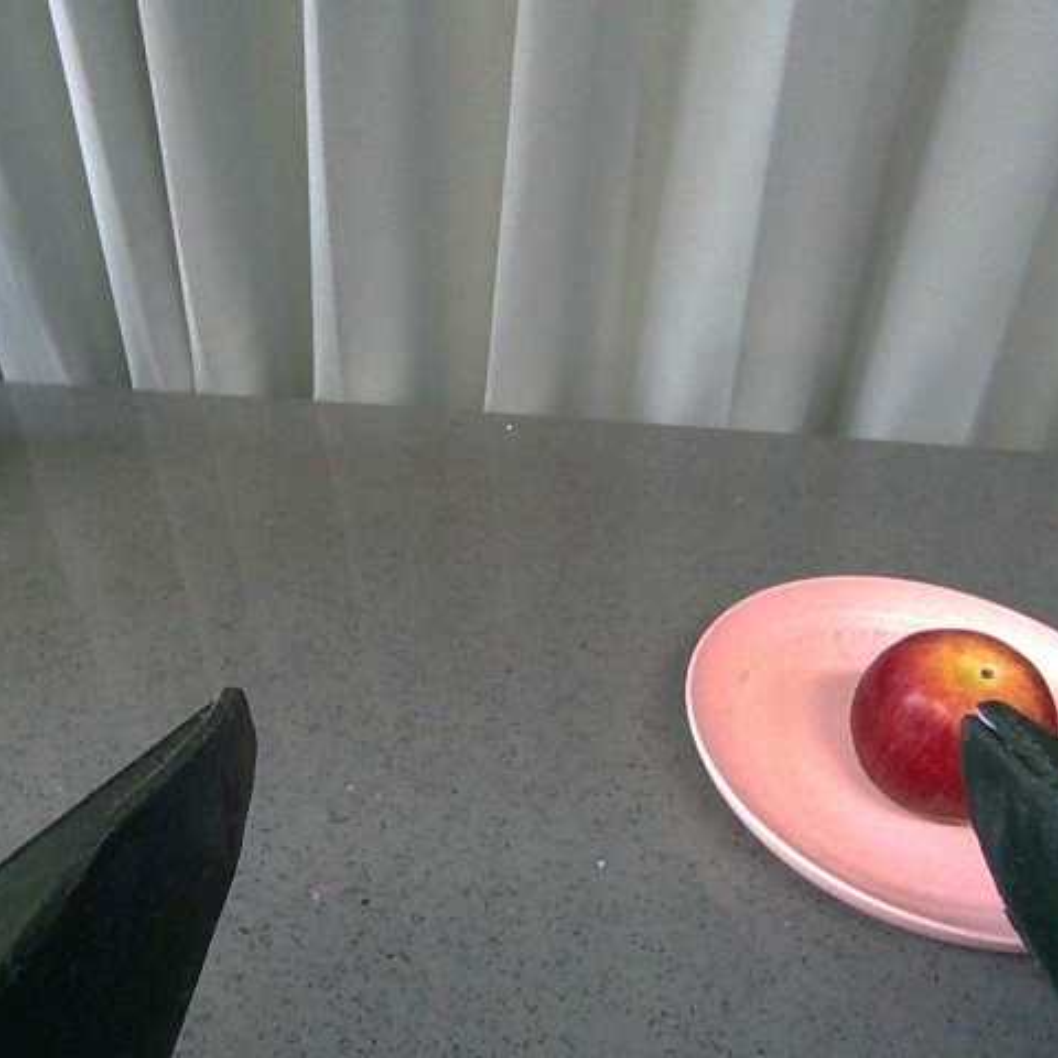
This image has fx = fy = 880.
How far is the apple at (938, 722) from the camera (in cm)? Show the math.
True span: about 8.1 cm
Opposite edges: (875, 785), (1012, 651)
Span in pixels = sqrt((1012 - 875)^2 + (785 - 651)^2) = 192 px
Distance = focal length * true span / span in pixels = 880 * 8.1 / 192 = 37.1 cm
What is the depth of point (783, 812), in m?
0.385
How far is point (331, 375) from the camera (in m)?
0.750
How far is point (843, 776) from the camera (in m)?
0.403
